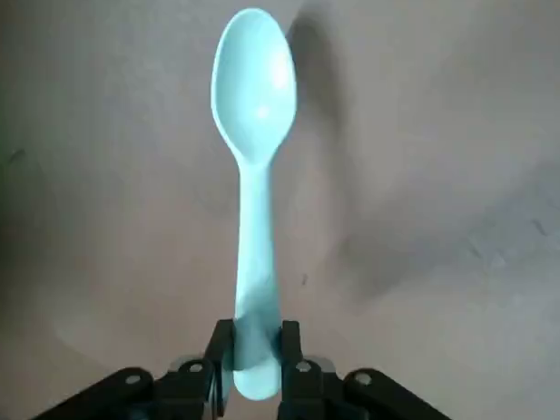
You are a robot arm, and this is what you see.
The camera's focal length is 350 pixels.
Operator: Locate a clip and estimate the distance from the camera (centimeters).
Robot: Clip not found
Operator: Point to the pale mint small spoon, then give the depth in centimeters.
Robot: (254,130), 13.5 centimeters
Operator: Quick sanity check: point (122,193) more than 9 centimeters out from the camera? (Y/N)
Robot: Y
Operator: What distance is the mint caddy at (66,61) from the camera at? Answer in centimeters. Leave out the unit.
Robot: Not in frame
